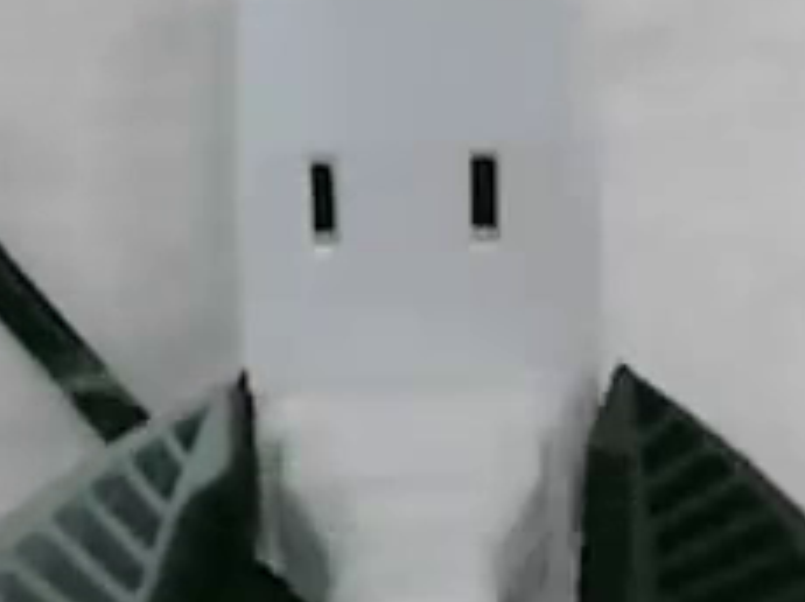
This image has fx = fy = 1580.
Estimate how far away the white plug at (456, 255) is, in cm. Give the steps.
Actual size ≈ 2.7 cm
Edge pixels: (243, 263), (596, 250)
Apparent size = √((596 - 243)² + (263 - 250)²) = 353 px
Distance = focal length · actual size / apparent size = 1580 · 2.7 / 353 = 12.1 cm
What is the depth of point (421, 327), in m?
0.119
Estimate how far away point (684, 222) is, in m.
0.139
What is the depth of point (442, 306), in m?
0.119
